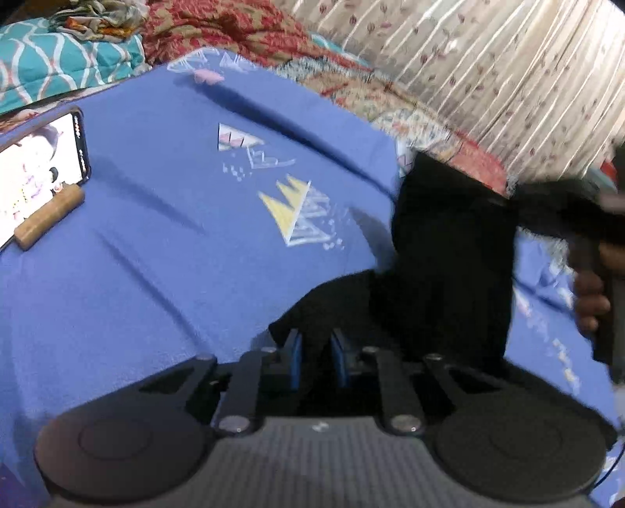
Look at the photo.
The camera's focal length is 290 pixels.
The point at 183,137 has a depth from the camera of 32cm.
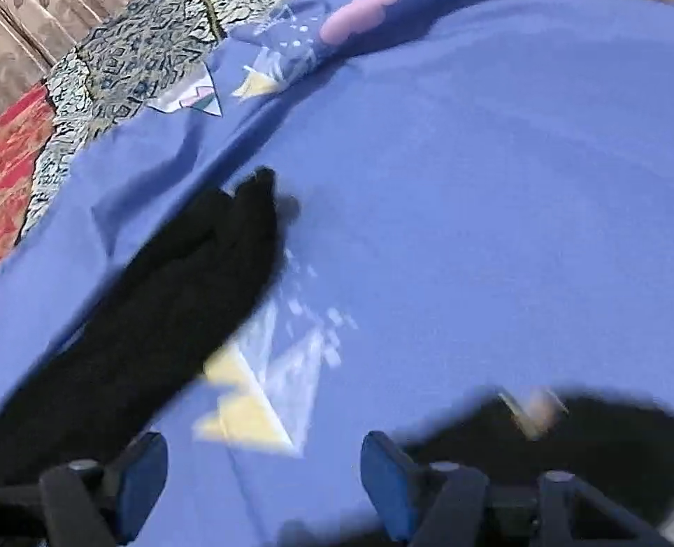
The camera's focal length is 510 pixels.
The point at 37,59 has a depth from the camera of 102cm.
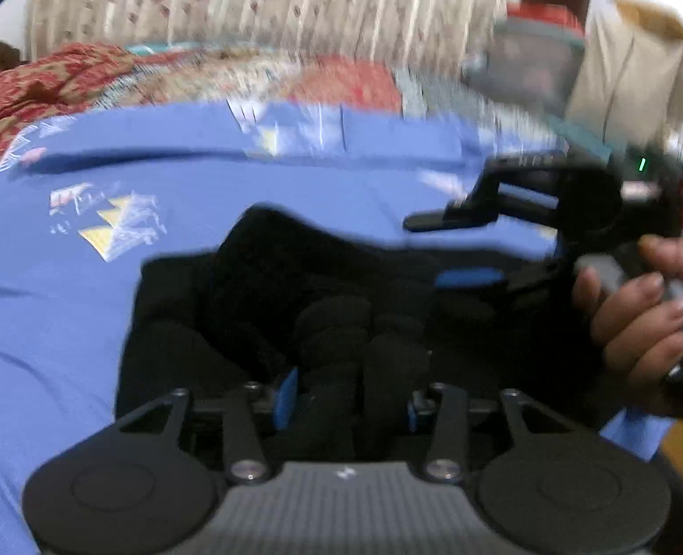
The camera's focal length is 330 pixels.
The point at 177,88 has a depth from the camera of 53cm.
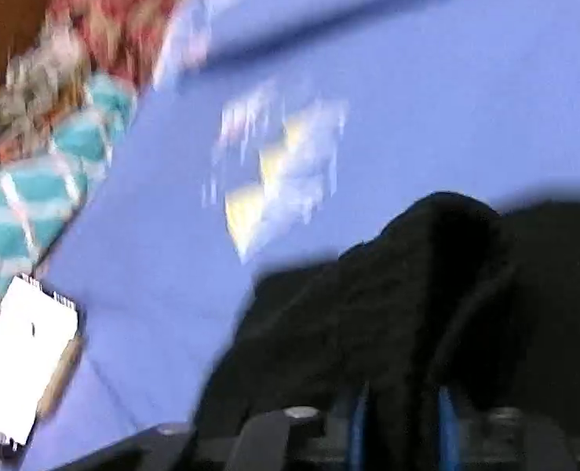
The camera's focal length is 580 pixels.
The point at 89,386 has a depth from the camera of 46cm.
